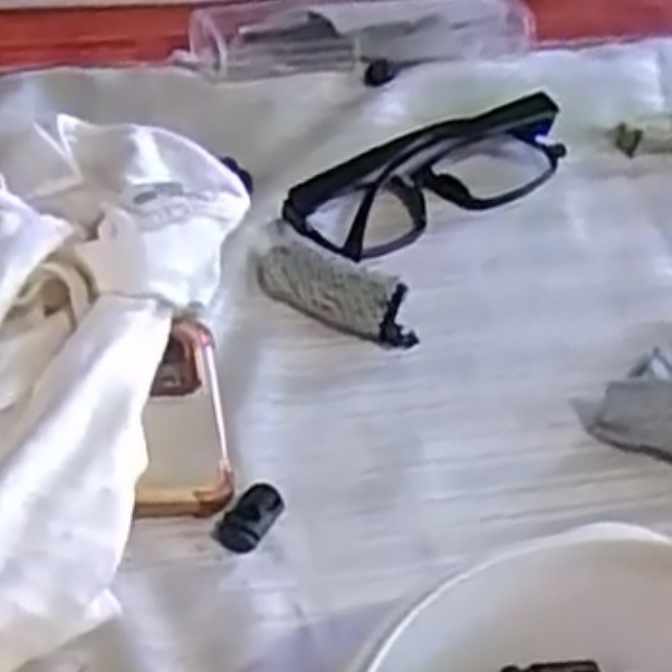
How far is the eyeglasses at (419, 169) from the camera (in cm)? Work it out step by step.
Opposite edges: (287, 225), (559, 109)
Actual span: about 12.3 cm
Span in the image = sqrt((559 - 287)^2 + (225 - 109)^2) = 296 px
Focal length: about 1200 px
Depth = focal length * actual span / span in the image = 1200 * 12.3 / 296 = 49.9 cm
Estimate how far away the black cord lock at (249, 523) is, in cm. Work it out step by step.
Opposite edges: (275, 487), (225, 549)
Actual span: about 2.6 cm
Span in the image = sqrt((275 - 225)^2 + (549 - 487)^2) = 80 px
Depth = focal length * actual span / span in the image = 1200 * 2.6 / 80 = 39.0 cm
